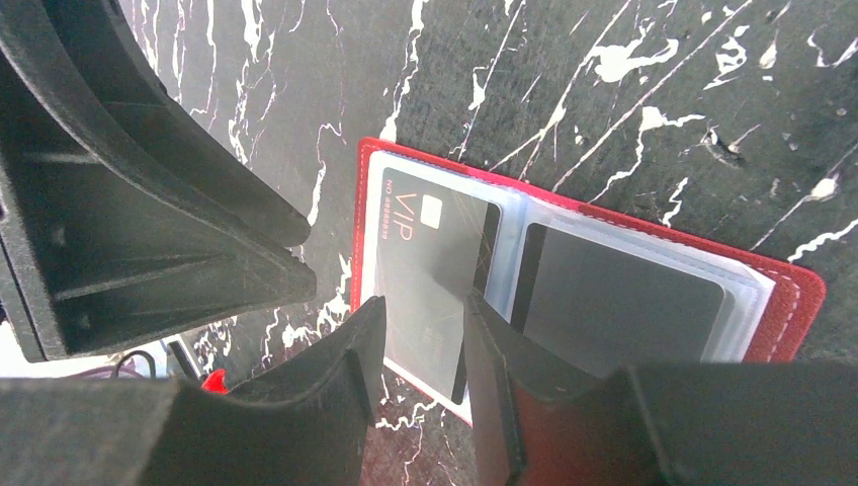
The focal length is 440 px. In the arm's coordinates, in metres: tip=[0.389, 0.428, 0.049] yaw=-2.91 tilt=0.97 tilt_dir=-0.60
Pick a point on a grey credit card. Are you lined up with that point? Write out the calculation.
Grey credit card: at (439, 223)
Spot straight below the gripper: (456, 292)
Offset right in the image ≈ -0.007 m
Offset up in the image ≈ 0.025 m
Image right, in the arm's axes = (cos(yaw), sin(yaw)) = (cos(-2.91), sin(-2.91)) = (-0.973, -0.230)
Image up, in the arm's axes = (-sin(yaw), cos(yaw)) = (0.230, -0.973)
Move = offset right × image right + offset up × image up = -0.007 × (-0.973, -0.230) + 0.025 × (0.230, -0.973) = (0.013, -0.023) m
Goal = tip + move = (0.389, 0.428) + (0.013, -0.023) = (0.402, 0.405) m
Distance to move = √(0.013² + (-0.023)²) = 0.026 m
Lined up (within 0.02 m)? 0.026 ≥ 0.02, so no
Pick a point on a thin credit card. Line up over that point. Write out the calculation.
Thin credit card: at (612, 309)
Spot straight below the gripper: (456, 292)
Offset right in the image ≈ 0.056 m
Offset up in the image ≈ 0.008 m (measured parallel to the ground, though from here the point appears below the landing spot)
Image right, in the arm's axes = (cos(yaw), sin(yaw)) = (cos(-2.91), sin(-2.91)) = (-0.973, -0.230)
Image up, in the arm's axes = (-sin(yaw), cos(yaw)) = (0.230, -0.973)
Move = offset right × image right + offset up × image up = 0.056 × (-0.973, -0.230) + 0.008 × (0.230, -0.973) = (-0.053, -0.021) m
Goal = tip + move = (0.389, 0.428) + (-0.053, -0.021) = (0.336, 0.407) m
Distance to move = √((-0.053)² + (-0.021)²) = 0.057 m
Already lined up (within 0.02 m)? 0.057 ≥ 0.02, so no
